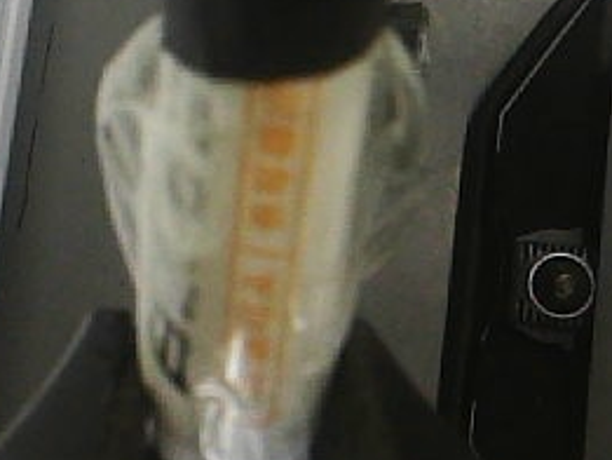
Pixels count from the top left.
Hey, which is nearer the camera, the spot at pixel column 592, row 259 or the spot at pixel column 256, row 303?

spot at pixel column 256, row 303

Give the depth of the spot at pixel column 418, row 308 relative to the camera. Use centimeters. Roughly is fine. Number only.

107

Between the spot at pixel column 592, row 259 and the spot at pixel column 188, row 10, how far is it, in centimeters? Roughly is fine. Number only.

84

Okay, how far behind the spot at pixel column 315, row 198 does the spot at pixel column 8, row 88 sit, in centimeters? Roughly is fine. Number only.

33

